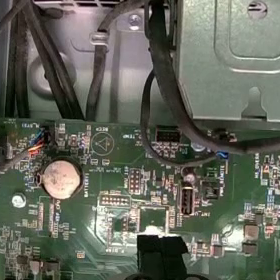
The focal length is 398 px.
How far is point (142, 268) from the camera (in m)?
0.116
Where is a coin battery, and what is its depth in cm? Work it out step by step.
Position in the image: (60, 177)
Edges: (47, 165), (74, 192)
Size in pixels = √((74 − 47)² + (192 − 165)²) = 38 px
True size ≈ 2.0 cm
Depth = focal length × true size / size in pixels = 398 × 2.0 / 38 = 20.9 cm
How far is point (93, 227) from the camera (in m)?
0.210
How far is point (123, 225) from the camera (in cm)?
20.9
